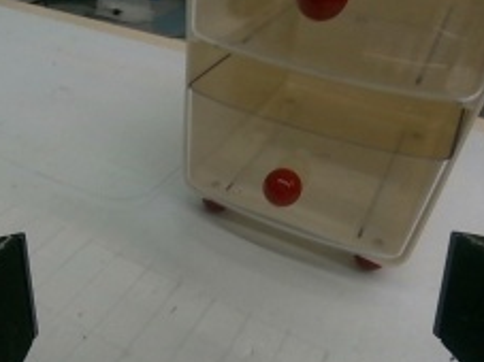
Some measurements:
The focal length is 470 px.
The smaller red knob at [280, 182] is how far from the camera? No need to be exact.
Approx. 20 centimeters
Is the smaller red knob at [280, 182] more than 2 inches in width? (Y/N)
N
